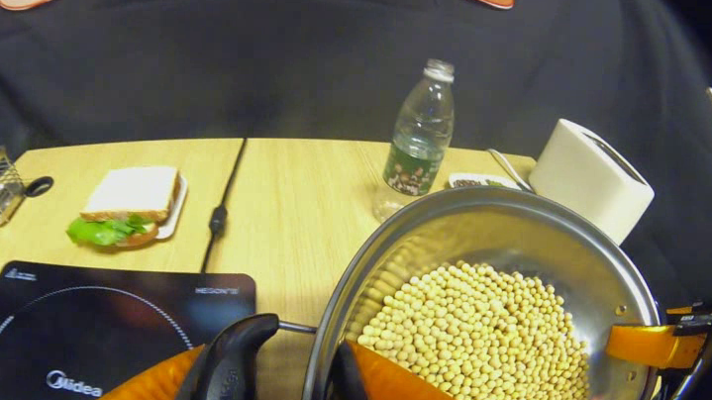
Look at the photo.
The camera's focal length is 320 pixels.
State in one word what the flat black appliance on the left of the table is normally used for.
Cooking
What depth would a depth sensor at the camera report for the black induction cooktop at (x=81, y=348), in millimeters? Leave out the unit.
133
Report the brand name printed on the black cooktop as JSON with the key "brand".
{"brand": "Midea"}
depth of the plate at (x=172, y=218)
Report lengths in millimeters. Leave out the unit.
313
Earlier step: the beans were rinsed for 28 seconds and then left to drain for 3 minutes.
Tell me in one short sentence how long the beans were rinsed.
The beans were rinsed for 28 seconds.
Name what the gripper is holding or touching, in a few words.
A metal pot of soybeans
